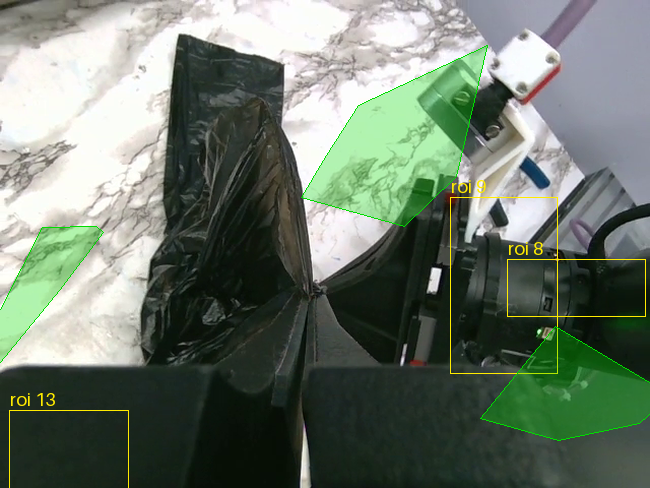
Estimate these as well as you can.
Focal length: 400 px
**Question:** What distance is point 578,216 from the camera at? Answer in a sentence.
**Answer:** Point 578,216 lies at roughly 576 millimetres from the camera.

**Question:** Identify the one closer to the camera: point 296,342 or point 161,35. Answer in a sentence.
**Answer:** In the depth comparison of point 296,342 and point 161,35, the closer one is point 296,342.

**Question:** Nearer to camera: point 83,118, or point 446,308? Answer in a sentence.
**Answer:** Of point 83,118 and point 446,308, the one in front from the camera's view is point 446,308.

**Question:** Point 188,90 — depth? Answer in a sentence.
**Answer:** The distance between the camera and point 188,90 comes out to 403 millimetres.

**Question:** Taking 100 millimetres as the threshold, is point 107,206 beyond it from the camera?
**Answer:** yes

